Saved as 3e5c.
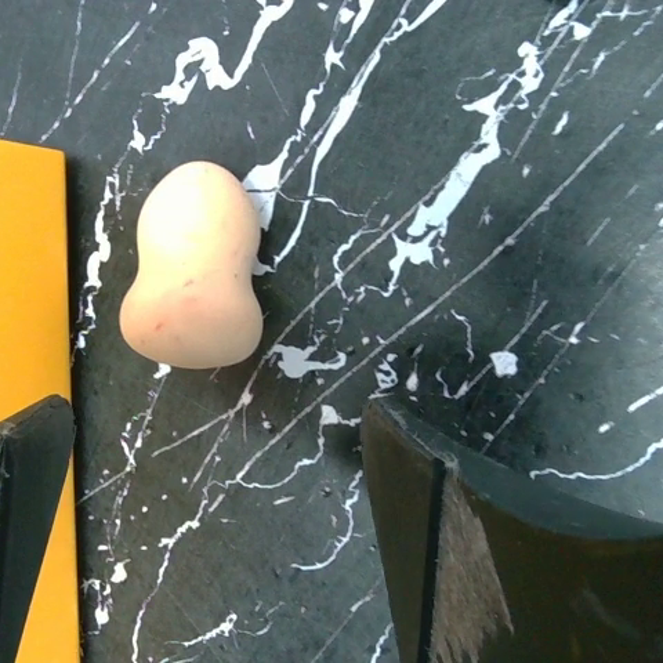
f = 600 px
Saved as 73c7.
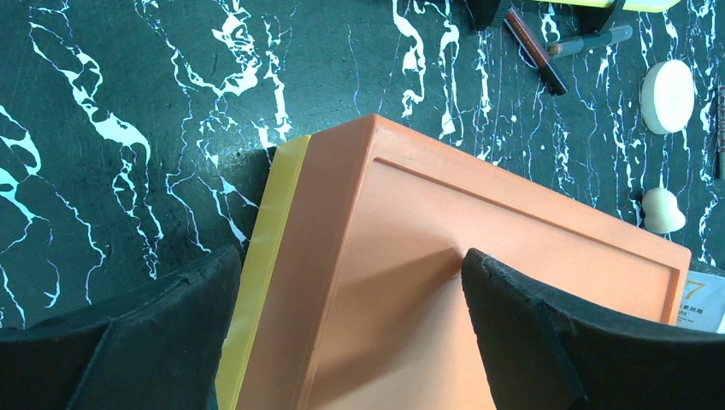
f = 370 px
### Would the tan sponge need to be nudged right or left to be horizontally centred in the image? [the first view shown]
Right

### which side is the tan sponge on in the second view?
Right

